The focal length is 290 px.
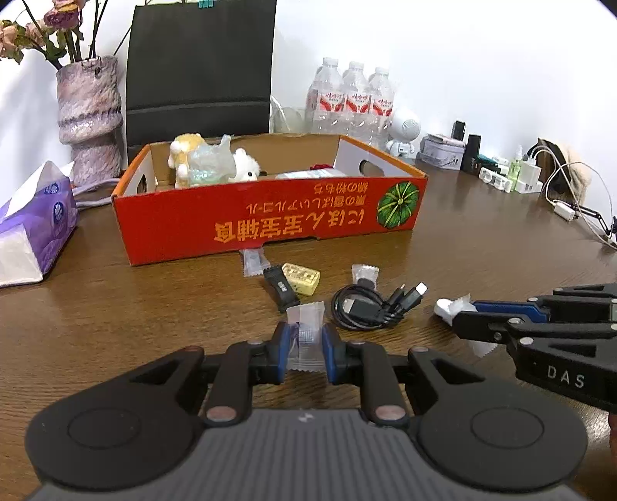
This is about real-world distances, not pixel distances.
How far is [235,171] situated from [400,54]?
57.3cm

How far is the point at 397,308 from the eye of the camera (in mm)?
206

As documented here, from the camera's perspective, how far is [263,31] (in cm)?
36.8

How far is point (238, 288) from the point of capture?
233 millimetres

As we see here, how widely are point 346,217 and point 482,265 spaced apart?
17.2cm

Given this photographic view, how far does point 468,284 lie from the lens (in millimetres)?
260

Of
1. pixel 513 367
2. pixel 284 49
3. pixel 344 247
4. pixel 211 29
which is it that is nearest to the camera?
pixel 513 367

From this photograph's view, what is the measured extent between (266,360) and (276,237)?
0.648 ft

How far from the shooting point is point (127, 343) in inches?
6.73

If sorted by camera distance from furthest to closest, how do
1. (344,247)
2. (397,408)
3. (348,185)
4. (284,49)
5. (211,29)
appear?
1. (284,49)
2. (211,29)
3. (344,247)
4. (348,185)
5. (397,408)

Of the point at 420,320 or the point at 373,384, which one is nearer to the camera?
the point at 373,384

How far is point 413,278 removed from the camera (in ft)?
0.862

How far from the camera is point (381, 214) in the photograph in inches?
12.34

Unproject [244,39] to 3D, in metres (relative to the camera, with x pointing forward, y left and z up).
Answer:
(0.373, 0.104, 0.368)

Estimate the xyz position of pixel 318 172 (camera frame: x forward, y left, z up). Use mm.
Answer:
(354, -15, 110)

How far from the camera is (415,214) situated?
13.16 inches

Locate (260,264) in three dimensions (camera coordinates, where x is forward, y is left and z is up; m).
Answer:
(0.251, 0.041, -0.004)

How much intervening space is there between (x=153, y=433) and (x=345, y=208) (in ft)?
0.884

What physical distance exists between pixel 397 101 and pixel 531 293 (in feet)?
1.893

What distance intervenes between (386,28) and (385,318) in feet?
2.228

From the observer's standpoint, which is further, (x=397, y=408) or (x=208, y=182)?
(x=208, y=182)

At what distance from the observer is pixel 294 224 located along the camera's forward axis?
0.280 meters

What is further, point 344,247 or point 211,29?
point 211,29
